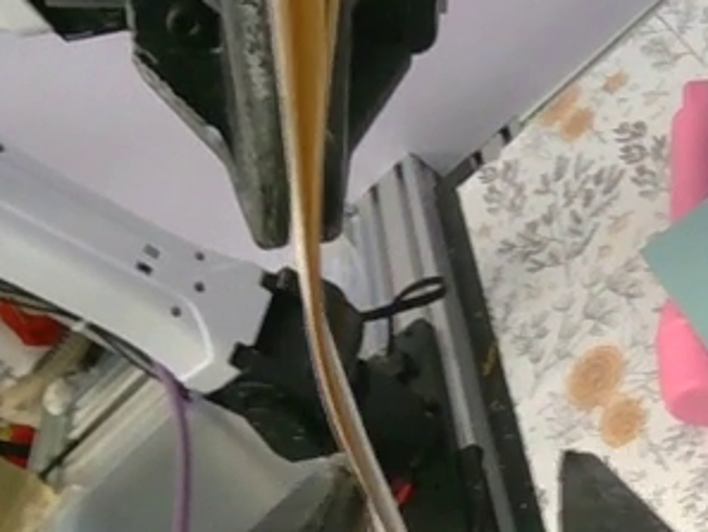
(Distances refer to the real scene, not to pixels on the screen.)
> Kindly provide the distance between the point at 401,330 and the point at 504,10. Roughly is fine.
27cm
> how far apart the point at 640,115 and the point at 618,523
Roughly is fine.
59cm
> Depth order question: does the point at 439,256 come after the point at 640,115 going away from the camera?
yes
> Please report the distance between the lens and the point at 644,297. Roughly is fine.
56cm
